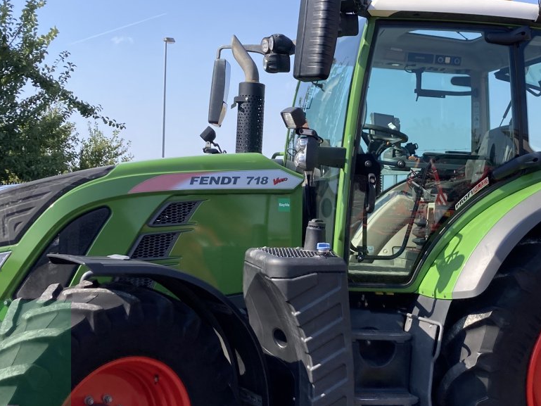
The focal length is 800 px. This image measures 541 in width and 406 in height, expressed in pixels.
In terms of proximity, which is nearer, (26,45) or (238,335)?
(238,335)

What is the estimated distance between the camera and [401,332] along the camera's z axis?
3676mm

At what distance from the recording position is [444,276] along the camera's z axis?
3580 mm

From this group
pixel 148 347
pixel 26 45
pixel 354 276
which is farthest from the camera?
pixel 26 45

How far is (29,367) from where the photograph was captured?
2.92 metres

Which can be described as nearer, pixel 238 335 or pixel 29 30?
pixel 238 335

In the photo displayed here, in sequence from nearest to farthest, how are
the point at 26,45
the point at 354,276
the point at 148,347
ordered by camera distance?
1. the point at 148,347
2. the point at 354,276
3. the point at 26,45

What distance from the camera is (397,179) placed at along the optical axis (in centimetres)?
398

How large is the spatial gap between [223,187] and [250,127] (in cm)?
104

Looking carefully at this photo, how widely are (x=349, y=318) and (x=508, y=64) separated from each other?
5.27 ft

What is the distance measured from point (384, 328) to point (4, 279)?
5.65 ft

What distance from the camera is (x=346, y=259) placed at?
380 cm

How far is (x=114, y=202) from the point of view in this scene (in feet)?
12.1

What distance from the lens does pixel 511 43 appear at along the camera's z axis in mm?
4026

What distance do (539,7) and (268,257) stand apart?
74.1 inches

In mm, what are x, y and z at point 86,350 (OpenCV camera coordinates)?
(-684, 551, 3043)

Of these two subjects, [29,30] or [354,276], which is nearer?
[354,276]

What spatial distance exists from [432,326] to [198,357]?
1056 mm

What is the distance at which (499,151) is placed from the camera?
13.2 ft

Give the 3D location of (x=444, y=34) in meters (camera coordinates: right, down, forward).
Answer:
(0.88, -0.85, 3.99)

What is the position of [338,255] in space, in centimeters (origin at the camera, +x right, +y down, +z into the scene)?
(32, 25, 375)

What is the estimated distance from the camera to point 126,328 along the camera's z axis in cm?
312

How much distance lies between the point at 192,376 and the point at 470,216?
1.52 m
